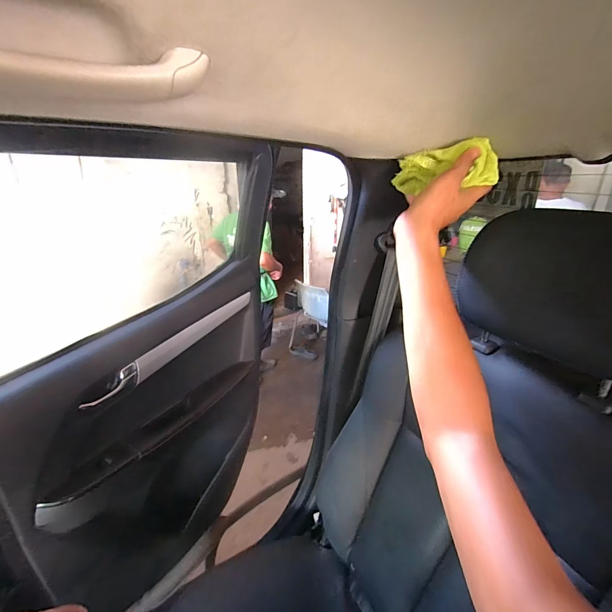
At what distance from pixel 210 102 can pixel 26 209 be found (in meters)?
1.958

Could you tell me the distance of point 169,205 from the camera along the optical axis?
230.9 cm

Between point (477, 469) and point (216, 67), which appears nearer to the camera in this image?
point (216, 67)

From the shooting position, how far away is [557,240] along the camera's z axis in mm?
364

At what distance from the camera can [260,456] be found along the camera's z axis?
1.858 metres

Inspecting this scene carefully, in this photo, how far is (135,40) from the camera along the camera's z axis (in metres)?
0.221

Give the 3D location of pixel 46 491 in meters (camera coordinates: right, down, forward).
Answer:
(-0.462, 0.330, 0.576)

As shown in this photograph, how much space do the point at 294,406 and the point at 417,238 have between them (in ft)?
6.850

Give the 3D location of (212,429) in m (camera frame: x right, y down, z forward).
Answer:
(-0.265, 0.350, 0.915)

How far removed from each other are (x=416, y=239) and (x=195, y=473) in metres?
0.853

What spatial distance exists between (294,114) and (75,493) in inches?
28.98

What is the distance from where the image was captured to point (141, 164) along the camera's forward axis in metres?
2.067

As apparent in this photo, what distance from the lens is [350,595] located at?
2.132 ft

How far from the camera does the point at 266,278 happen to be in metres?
2.156

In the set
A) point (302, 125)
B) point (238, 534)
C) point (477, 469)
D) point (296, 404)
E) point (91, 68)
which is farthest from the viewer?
point (296, 404)

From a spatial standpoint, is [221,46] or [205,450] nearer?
[221,46]

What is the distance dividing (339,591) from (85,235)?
222.5 centimetres

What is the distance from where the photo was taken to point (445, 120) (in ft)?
1.361

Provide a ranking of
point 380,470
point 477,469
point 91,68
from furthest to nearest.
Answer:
point 380,470, point 477,469, point 91,68

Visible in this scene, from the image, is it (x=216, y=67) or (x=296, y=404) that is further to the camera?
(x=296, y=404)

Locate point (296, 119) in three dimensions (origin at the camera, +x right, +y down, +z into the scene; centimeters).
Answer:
(-1.0, -19.4, 33.7)

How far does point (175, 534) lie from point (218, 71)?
1014mm

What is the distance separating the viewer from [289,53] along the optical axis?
0.257 m
